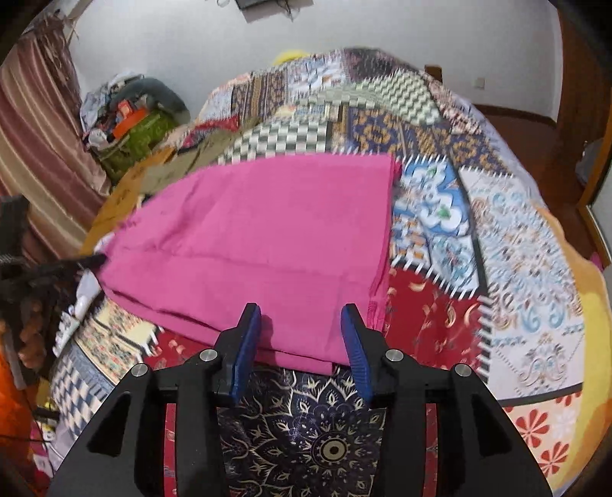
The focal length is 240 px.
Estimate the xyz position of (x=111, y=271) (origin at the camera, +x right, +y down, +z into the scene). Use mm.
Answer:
(-190, 19, 183)

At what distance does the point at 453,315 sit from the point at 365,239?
0.10 metres

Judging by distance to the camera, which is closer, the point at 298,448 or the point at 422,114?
the point at 298,448

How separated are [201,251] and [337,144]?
0.24 meters

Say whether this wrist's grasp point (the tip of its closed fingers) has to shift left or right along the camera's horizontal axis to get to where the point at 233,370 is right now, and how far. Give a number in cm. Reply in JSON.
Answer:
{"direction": "left", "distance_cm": 2.4}

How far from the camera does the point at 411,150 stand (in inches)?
11.37

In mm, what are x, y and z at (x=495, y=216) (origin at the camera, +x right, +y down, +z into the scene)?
(202, -37, 180)

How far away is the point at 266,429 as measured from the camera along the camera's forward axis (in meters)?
0.09

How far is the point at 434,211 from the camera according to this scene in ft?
0.74

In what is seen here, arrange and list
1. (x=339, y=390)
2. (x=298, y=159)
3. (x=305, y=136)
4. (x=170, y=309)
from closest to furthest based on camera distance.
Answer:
(x=339, y=390)
(x=170, y=309)
(x=298, y=159)
(x=305, y=136)

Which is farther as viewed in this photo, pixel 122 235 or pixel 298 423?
pixel 122 235

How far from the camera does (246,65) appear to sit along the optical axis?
112.9 cm

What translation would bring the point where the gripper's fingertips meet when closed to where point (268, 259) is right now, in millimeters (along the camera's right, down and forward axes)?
(-23, -32, 33)

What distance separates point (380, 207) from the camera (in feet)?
0.61

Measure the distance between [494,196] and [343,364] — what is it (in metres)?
0.24

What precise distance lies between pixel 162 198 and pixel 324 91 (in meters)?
0.35

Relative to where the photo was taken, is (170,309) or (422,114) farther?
(422,114)

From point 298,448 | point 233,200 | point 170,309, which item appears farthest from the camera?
point 233,200

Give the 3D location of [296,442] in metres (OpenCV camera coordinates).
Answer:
(-0.001, 0.086, 0.082)

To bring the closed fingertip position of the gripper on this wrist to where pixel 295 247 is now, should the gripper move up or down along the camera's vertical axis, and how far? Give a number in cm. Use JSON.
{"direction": "up", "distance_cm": 4.1}

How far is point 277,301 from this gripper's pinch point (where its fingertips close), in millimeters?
18

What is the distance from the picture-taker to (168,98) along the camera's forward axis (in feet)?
4.00

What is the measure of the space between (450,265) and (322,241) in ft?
0.39

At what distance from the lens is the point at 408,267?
0.526 ft

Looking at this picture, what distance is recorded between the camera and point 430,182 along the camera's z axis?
250 millimetres

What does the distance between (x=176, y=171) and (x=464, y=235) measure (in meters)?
0.58

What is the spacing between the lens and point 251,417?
0.09 m
